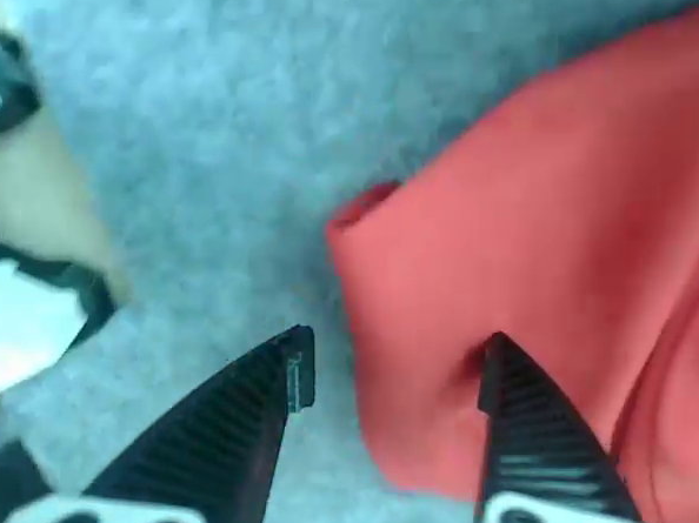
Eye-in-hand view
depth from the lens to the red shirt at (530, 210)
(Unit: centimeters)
~10.8 centimeters.
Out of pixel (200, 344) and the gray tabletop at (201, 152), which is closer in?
The gray tabletop at (201, 152).
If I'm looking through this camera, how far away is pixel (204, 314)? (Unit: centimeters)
~13.3 centimeters.
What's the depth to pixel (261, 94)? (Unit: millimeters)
~99 millimeters.
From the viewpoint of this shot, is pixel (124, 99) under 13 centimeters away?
Yes.
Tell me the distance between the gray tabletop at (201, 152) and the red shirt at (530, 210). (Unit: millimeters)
~67 millimeters.
